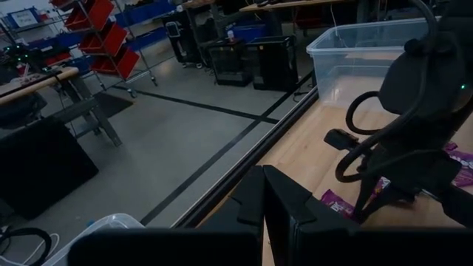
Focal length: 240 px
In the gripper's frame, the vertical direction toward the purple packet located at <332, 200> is down.
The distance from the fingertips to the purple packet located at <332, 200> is 30.4 centimeters.
